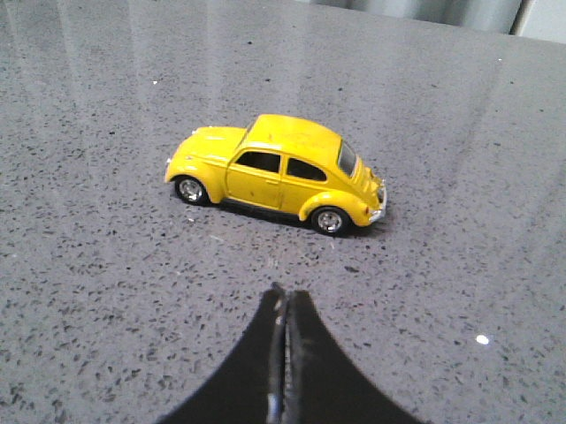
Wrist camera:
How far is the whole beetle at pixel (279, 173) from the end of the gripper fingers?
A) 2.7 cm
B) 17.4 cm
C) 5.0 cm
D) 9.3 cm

D) 9.3 cm

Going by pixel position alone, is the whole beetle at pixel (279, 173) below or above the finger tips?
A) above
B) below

A) above

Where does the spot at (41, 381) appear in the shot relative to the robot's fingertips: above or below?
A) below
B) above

A) below

